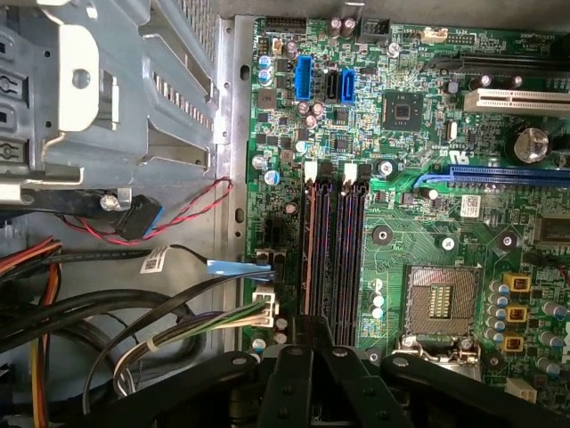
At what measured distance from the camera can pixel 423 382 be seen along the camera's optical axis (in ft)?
0.318

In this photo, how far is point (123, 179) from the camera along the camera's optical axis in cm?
9.2

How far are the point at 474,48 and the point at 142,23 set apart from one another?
0.185 m

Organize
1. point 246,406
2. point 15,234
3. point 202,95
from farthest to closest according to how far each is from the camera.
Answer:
point 15,234 > point 202,95 > point 246,406

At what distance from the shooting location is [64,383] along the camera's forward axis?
22.3 cm

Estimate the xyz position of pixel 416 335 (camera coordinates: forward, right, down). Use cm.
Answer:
(21.2, 7.9, 7.1)

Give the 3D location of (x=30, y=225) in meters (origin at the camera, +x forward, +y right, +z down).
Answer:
(0.216, -0.158, 0.005)

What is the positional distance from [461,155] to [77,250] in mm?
237

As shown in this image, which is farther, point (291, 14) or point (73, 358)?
point (73, 358)

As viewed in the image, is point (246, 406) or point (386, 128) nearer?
point (246, 406)

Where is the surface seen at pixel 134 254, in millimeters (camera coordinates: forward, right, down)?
(214, -92, 22)

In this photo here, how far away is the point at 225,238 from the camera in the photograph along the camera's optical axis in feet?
0.711

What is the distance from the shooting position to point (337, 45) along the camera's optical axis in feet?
0.641

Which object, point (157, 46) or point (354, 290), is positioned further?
point (354, 290)

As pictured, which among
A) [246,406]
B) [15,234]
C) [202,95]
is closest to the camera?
[246,406]

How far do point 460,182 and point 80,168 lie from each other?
19.3cm

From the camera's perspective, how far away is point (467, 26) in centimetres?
19.6

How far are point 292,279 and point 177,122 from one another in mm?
112

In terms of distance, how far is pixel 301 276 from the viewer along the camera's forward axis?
0.659 ft

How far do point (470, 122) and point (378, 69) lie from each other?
61 millimetres

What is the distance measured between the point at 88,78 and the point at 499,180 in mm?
208

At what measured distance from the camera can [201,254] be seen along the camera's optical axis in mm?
217

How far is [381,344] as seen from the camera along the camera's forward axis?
21.3cm
